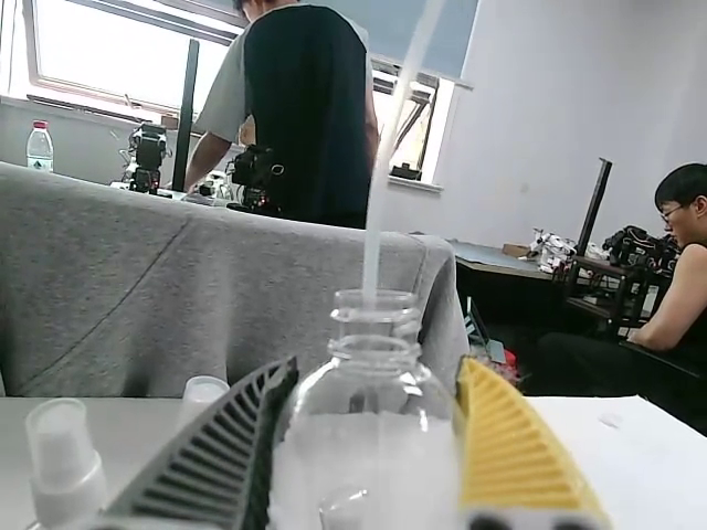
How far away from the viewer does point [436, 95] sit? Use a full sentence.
The distance from the camera to point [436, 95] is 2.61 meters.
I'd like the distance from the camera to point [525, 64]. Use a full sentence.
Looking through the camera, point [525, 64] is about 2.61 meters away.
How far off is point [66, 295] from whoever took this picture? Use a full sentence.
Measured from the camera, point [66, 295] is 0.41 meters away.
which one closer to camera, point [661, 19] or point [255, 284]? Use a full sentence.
From the camera's viewpoint, the closer of point [661, 19] and point [255, 284] is point [255, 284].
